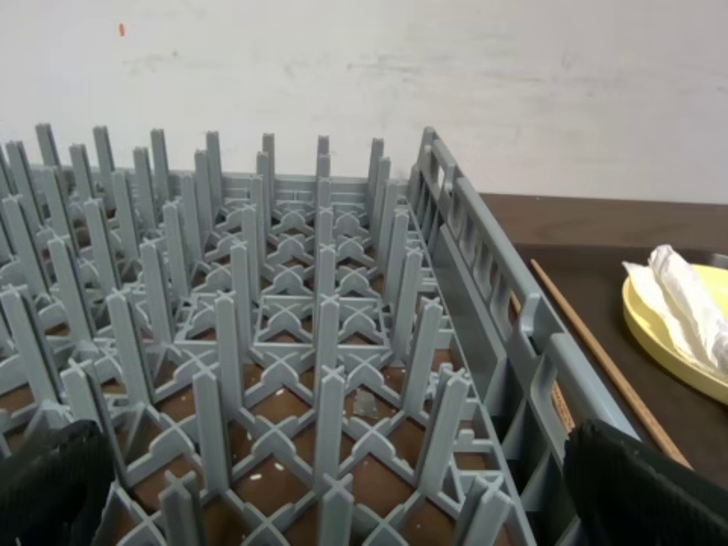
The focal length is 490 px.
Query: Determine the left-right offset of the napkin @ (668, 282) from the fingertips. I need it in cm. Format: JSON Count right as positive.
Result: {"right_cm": 27.4}
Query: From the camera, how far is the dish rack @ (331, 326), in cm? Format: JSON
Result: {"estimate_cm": 25.8}
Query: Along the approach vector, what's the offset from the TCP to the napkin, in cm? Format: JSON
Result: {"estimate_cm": 28.5}
